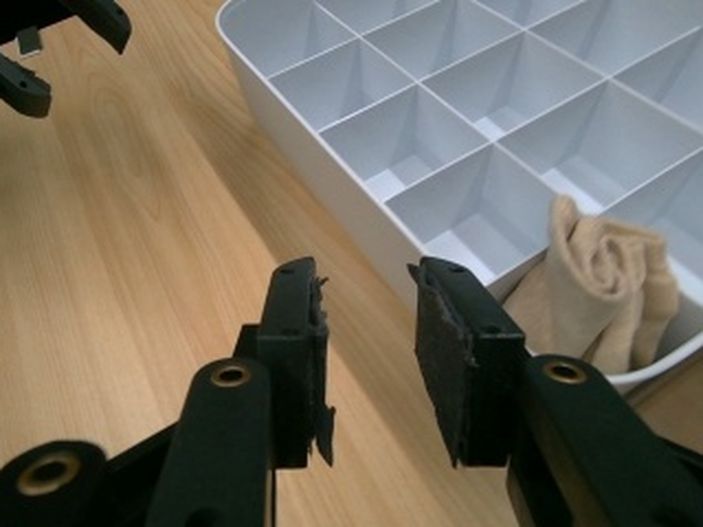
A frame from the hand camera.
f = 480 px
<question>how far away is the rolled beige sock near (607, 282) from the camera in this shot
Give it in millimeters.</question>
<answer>173 millimeters</answer>
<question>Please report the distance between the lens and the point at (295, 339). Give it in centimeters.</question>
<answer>7 centimeters</answer>
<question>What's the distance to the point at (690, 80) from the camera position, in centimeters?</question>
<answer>30 centimeters</answer>
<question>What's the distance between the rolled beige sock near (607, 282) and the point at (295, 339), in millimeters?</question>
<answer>142 millimeters</answer>
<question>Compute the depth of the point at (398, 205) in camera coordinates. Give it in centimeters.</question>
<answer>24 centimeters</answer>
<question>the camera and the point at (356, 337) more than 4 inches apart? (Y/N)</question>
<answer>Y</answer>
